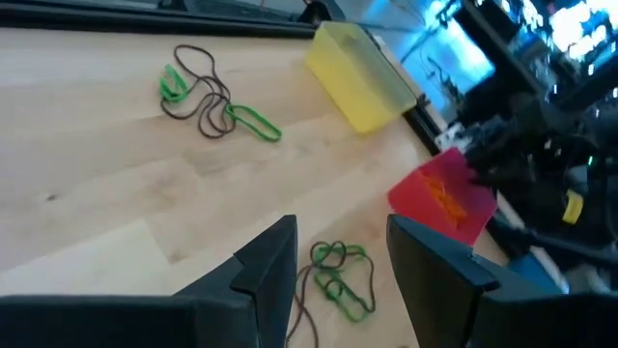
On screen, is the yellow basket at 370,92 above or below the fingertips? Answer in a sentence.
In the picture, the yellow basket at 370,92 is above the fingertips.

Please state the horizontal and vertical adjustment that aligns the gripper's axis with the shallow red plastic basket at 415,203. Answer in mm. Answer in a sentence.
The in-plane displacement from the gripper axis to the shallow red plastic basket at 415,203 amounts to 134 millimeters to the right and 129 millimeters down.

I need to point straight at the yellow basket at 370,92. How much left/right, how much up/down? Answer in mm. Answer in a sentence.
The in-plane displacement between the gripper axis and the yellow basket at 370,92 amounts to 79 millimeters to the right and 13 millimeters up.

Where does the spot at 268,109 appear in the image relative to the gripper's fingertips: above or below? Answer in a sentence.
The spot at 268,109 appears above the gripper's fingertips in the image.

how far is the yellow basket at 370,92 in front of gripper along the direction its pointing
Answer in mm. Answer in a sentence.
Ignoring sideways offset, the yellow basket at 370,92 is ahead of the fingertips along the tool axis by 405 millimeters.

